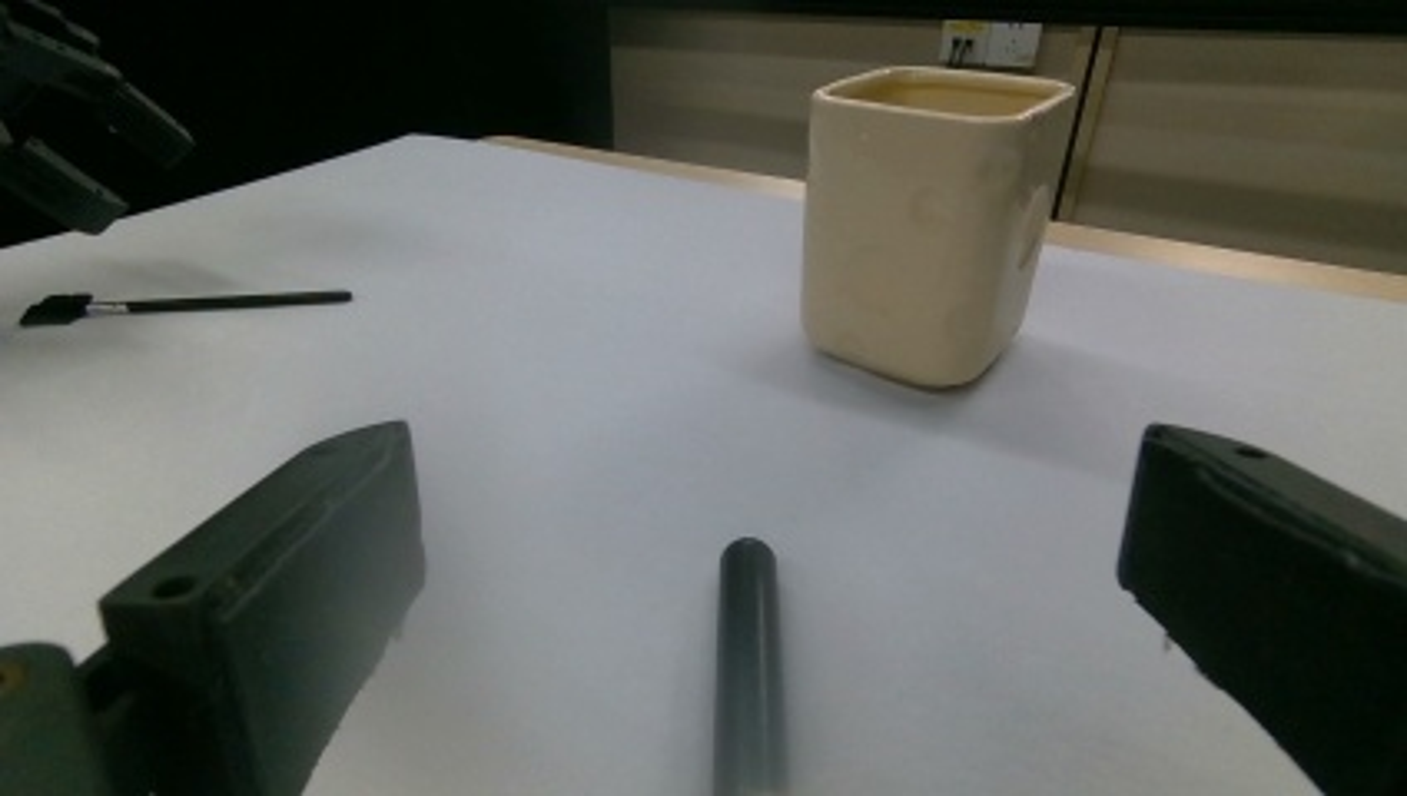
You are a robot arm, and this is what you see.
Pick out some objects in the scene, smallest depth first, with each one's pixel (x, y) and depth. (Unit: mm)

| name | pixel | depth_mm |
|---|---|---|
| black stick | [748, 744] | 158 |
| beige ceramic cup | [930, 190] | 248 |
| black paintbrush | [54, 310] | 377 |
| white power outlet | [1010, 44] | 1280 |

